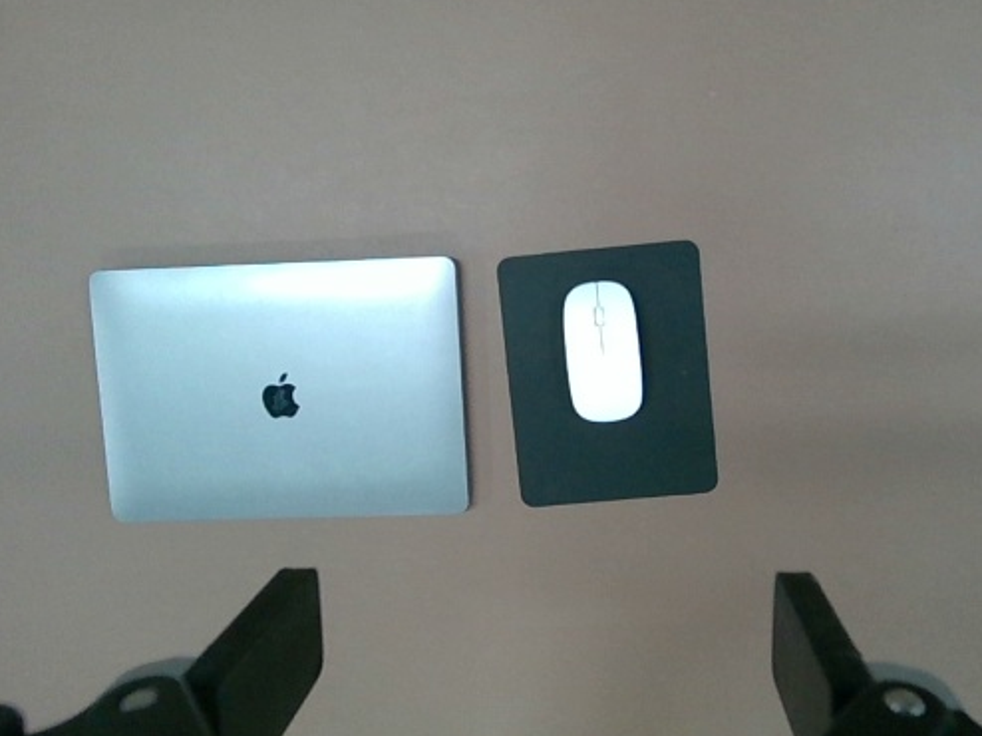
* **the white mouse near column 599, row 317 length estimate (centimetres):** 11.2
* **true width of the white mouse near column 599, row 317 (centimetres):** 5.7
